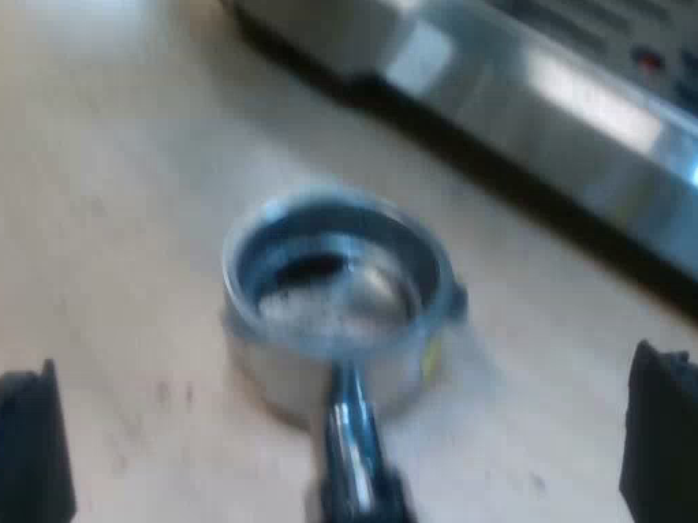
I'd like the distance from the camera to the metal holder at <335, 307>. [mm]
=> I'd say 252 mm.
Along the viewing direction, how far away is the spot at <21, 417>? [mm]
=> Roughly 92 mm from the viewpoint.
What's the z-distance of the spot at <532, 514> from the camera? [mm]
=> About 218 mm from the camera.
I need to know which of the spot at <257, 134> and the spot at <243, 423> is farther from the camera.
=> The spot at <257, 134> is farther.
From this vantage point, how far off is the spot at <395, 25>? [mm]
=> 280 mm, roughly.
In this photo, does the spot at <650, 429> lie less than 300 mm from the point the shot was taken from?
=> yes
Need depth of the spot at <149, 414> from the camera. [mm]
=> The camera is 225 mm from the spot at <149, 414>.
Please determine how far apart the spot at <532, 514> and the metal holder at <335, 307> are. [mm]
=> Roughly 80 mm.
